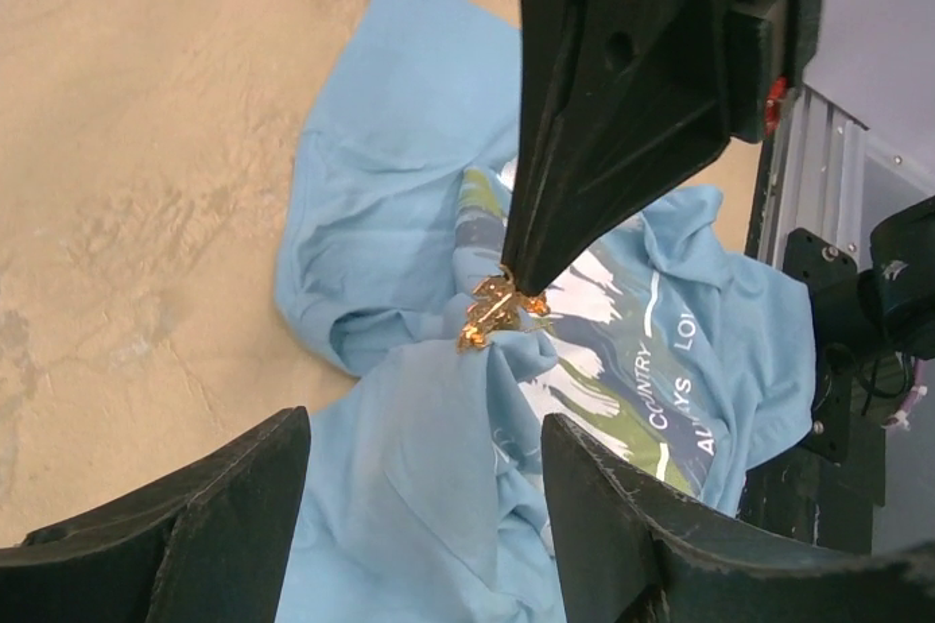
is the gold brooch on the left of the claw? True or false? false
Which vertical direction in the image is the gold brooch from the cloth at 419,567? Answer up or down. up
